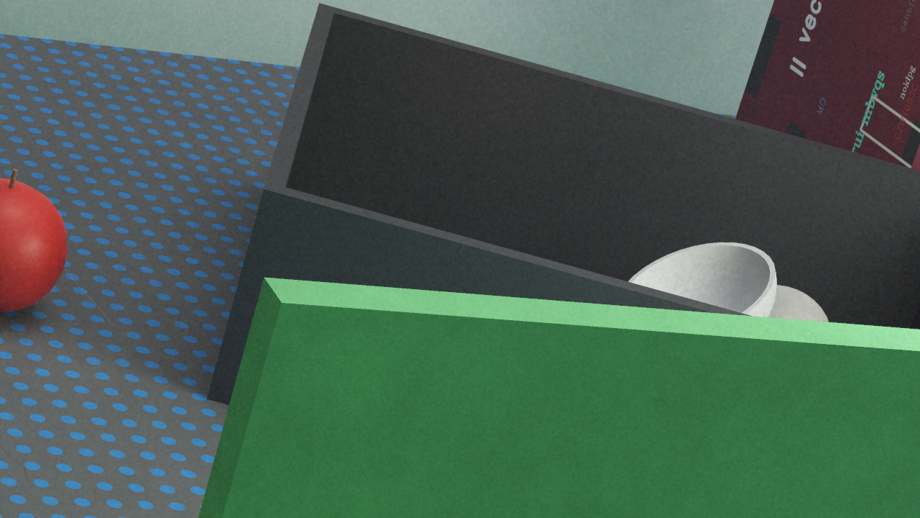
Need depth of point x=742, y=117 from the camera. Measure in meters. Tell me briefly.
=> Estimated at 2.08 m.
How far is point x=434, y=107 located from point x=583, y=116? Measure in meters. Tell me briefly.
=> About 0.09 m apart.
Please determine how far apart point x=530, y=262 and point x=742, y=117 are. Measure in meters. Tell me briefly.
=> Roughly 0.47 m in a straight line.
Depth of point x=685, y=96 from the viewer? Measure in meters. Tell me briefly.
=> 2.51 m or so.
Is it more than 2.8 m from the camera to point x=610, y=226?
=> no
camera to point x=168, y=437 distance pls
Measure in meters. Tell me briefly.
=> 1.63 m from the camera.
